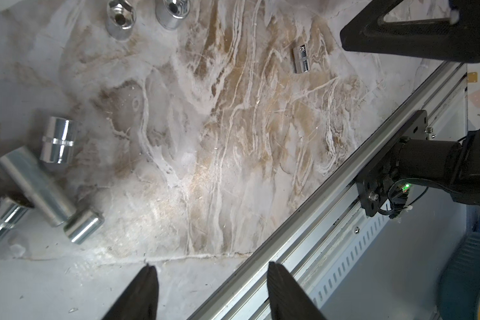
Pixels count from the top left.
In the image from the wrist camera, what shift lines the gripper up on the chrome socket at column 173, row 5? I need it in centimeters.
left: 2.8, up: 10.6

Quick one: depth of the chrome socket at column 173, row 5? I need it in centimeters. Digits only.
15.2

